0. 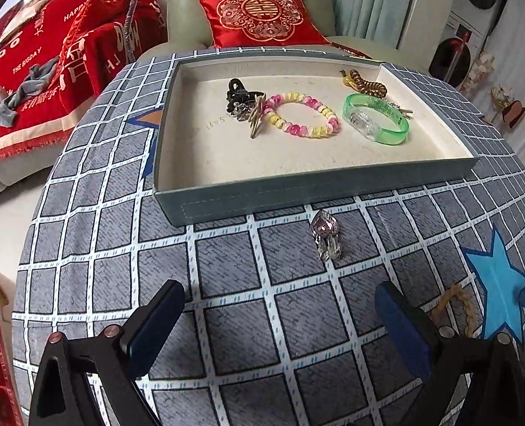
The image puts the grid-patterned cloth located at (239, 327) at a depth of 11 centimeters.
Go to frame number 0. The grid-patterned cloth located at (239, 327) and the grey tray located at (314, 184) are 9 centimeters apart.
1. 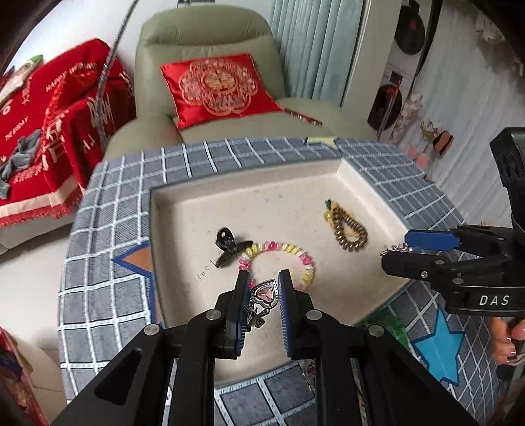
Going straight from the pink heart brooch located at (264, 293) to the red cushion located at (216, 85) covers 77 centimeters.
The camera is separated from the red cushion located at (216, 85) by 62 centimeters.
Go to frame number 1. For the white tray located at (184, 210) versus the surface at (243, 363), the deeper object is the white tray located at (184, 210).
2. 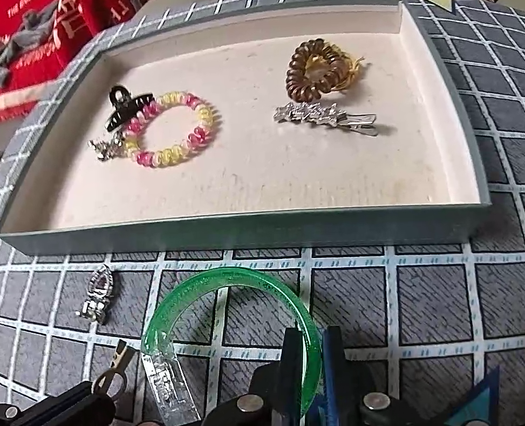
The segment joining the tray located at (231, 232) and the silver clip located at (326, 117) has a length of 9 centimeters.
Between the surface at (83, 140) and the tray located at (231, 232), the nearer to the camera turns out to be the tray located at (231, 232).
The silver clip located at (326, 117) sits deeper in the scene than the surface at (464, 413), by 9 centimeters.
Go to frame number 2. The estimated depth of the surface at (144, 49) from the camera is 28 centimeters.
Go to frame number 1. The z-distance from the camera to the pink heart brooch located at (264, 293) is 13 centimeters.
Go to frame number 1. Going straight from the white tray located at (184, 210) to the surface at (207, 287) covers 10 centimeters.
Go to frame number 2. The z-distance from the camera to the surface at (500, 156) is 16 centimeters.
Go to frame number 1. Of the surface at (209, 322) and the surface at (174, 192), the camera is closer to the surface at (209, 322).
